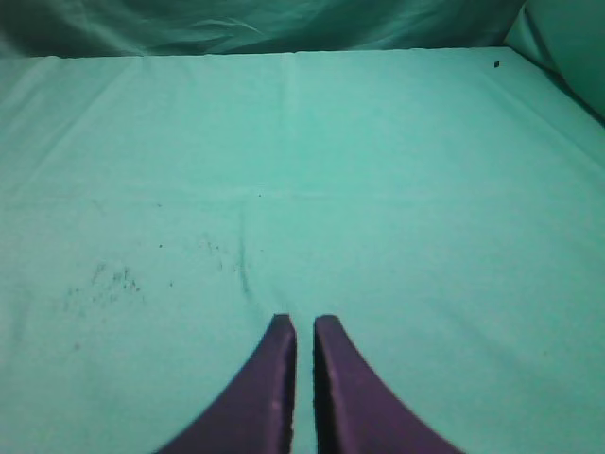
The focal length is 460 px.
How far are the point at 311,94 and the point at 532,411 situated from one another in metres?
0.404

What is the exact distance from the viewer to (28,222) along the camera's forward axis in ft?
1.243

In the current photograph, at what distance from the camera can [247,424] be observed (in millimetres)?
70

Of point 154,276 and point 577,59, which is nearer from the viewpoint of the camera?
point 154,276

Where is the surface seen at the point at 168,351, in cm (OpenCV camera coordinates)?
(-8.0, 8.3, 27.6)

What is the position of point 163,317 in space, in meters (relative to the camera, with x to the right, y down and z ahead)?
(-0.090, 0.068, 0.296)

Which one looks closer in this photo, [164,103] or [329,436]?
[329,436]

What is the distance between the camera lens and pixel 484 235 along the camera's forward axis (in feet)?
1.119

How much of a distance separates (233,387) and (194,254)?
268mm

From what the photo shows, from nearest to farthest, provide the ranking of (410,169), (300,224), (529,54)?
1. (300,224)
2. (410,169)
3. (529,54)

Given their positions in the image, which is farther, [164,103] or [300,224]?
[164,103]

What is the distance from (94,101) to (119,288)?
33.0 cm

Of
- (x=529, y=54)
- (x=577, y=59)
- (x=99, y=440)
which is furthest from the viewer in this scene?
(x=529, y=54)

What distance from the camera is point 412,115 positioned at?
490 mm

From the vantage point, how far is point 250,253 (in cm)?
33.9

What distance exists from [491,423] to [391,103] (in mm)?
361

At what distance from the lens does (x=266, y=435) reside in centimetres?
6.7

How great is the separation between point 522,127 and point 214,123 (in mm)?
314

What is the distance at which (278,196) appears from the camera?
1.288ft

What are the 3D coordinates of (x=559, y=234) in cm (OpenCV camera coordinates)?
(18.3, 1.7, 33.7)

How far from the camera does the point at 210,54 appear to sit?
0.709 metres

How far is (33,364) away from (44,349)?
0.011 m

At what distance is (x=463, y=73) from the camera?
56.5 cm
